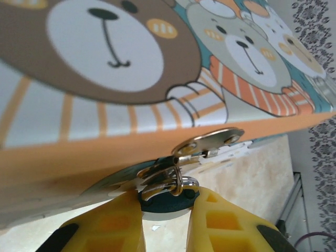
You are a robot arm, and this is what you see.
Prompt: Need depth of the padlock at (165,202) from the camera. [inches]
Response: Depth: 3.1 in.

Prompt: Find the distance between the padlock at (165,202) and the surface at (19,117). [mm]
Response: Best guess: 63 mm.

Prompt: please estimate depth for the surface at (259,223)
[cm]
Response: Roughly 6.4 cm.

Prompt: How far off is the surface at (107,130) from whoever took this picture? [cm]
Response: The surface at (107,130) sits about 3.2 cm away.

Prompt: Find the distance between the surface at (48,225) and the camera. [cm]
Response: I'd say 13.9 cm.

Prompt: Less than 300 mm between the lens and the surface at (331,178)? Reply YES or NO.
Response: NO

